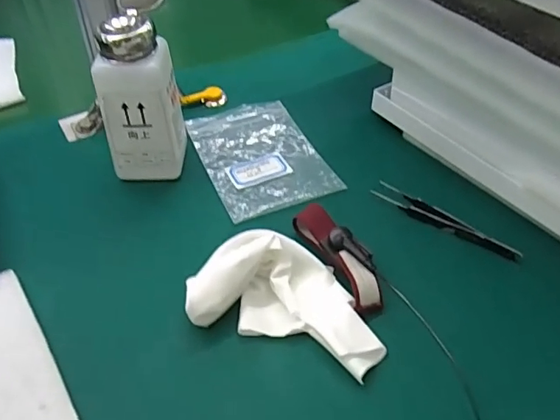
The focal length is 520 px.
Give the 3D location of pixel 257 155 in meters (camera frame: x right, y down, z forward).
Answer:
(-0.019, -0.047, 0.444)

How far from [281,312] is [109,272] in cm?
12.2

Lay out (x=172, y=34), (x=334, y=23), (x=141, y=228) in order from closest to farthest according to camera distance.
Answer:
(x=141, y=228) → (x=334, y=23) → (x=172, y=34)

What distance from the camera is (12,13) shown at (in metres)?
0.740

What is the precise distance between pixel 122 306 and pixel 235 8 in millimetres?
746

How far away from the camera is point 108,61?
35.5cm

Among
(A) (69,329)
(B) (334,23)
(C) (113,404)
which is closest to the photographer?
(C) (113,404)

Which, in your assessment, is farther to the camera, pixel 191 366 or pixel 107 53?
pixel 107 53

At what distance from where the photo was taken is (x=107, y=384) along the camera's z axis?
0.963ft

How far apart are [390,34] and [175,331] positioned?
0.915ft

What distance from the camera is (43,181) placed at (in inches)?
16.52

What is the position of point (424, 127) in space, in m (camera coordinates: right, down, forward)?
(0.123, -0.070, 0.438)

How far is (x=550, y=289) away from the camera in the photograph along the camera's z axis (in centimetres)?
34.8

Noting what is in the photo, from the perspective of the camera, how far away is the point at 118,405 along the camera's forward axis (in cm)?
28.5

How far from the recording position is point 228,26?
0.957 meters

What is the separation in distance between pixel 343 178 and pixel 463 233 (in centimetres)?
10.3

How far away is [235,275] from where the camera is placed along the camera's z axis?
318 mm

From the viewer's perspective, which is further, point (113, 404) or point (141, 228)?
point (141, 228)

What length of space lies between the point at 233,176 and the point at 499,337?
0.752 ft

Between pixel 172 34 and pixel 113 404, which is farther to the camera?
pixel 172 34

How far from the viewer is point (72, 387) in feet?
0.960

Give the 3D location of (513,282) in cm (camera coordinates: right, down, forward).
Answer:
(15.9, 4.9, 35.2)

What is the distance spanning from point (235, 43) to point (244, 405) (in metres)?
0.808
